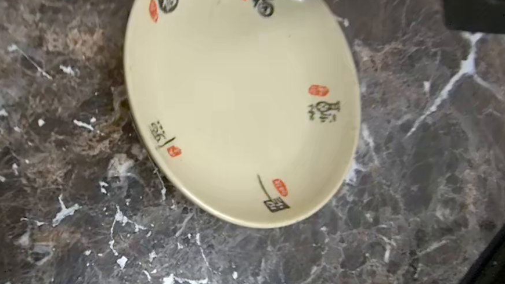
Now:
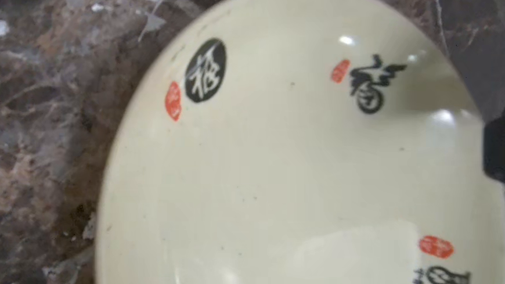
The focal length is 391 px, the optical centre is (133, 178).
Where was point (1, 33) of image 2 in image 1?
out of view
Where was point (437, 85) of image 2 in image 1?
[323, 5]
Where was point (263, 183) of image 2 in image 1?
[227, 54]
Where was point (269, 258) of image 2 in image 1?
[232, 96]
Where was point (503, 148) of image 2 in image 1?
moved
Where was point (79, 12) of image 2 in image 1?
out of view
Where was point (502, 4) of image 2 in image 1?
out of view
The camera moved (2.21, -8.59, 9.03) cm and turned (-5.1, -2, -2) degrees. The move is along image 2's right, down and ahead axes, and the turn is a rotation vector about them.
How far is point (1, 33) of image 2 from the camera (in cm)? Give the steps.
Same point in image 1: out of view, so can't triangulate
Depth ≈ 10.9 cm
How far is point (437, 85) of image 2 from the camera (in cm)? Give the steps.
Same point in image 1: (323, 5)
Lens distortion: small, but non-square pixels can throw off triangulation
Depth ≈ 13.7 cm
